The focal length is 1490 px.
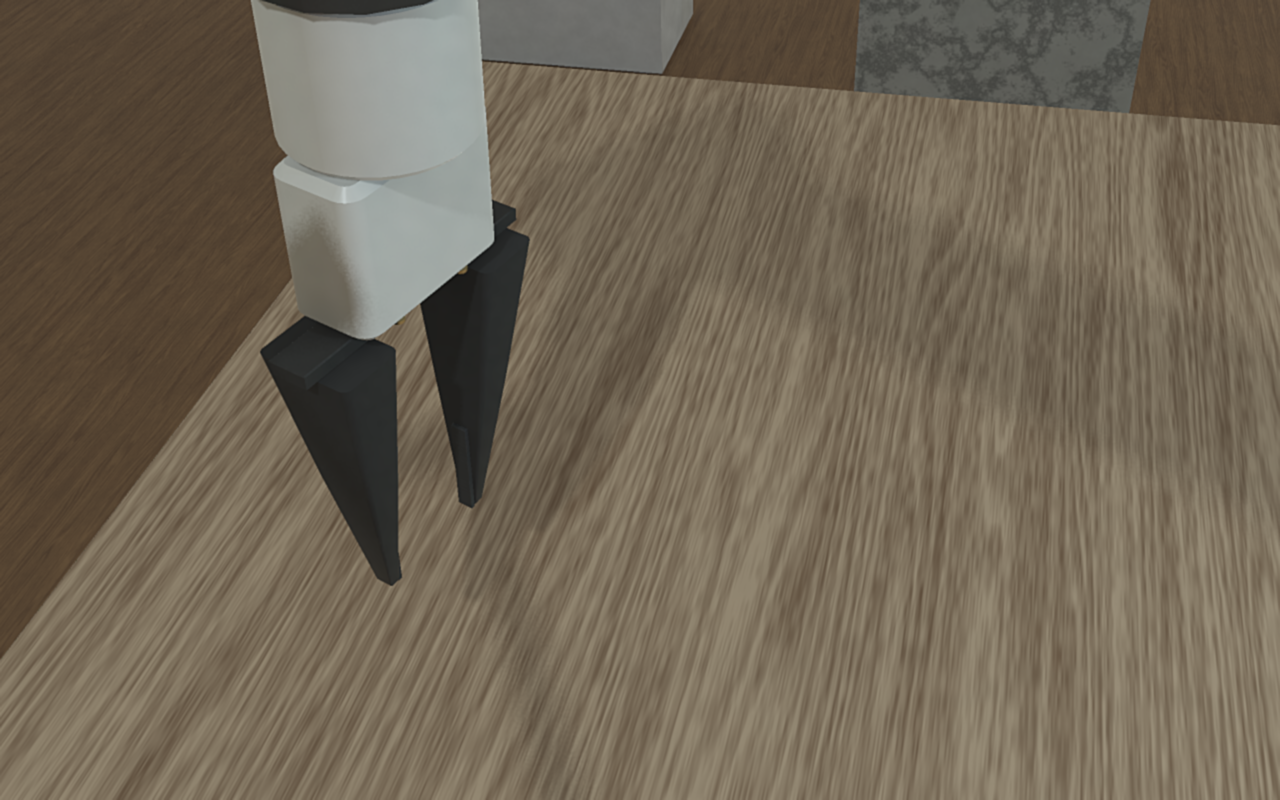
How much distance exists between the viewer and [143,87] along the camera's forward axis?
280.6 cm

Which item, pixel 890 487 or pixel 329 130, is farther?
pixel 890 487

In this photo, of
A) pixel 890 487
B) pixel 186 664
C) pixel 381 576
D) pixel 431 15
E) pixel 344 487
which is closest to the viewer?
pixel 431 15

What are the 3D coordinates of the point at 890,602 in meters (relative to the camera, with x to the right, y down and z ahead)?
(0.117, 0.095, 0.699)

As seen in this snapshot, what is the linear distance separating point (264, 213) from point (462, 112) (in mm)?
2063

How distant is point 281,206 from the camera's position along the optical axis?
46.5cm

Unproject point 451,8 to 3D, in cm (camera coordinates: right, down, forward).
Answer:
(-5.4, -11.2, 42.6)

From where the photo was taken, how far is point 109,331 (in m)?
2.170

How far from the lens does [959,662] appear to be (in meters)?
0.668

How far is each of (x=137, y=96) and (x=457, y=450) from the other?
7.940 feet

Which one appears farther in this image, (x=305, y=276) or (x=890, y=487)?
(x=890, y=487)

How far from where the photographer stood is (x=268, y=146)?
260.6cm

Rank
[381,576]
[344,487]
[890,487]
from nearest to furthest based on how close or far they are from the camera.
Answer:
[344,487] → [381,576] → [890,487]

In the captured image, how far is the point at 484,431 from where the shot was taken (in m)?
0.585

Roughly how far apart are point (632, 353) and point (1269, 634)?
0.369 metres

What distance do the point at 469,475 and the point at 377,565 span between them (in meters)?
0.055

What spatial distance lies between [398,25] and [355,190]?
2.19 inches

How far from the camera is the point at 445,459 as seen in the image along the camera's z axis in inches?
31.11

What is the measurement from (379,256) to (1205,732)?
407 mm

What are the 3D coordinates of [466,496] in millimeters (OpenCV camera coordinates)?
(-71, 39, 609)

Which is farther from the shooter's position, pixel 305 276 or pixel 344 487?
pixel 344 487

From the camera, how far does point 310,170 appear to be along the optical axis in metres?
0.455

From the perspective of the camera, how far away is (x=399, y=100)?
17.00 inches
